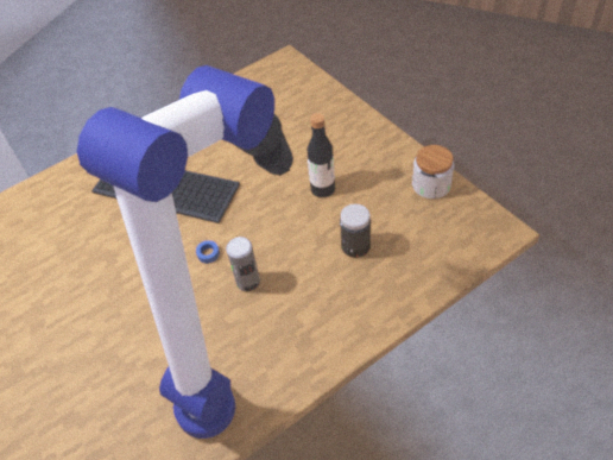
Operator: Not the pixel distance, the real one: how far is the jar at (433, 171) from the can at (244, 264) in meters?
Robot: 0.47 metres
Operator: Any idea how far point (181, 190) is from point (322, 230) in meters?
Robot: 0.37 metres
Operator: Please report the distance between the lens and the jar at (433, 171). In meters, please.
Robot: 1.39 metres
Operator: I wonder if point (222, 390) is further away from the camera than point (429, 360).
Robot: no
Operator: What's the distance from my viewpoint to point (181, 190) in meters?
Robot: 1.51 metres
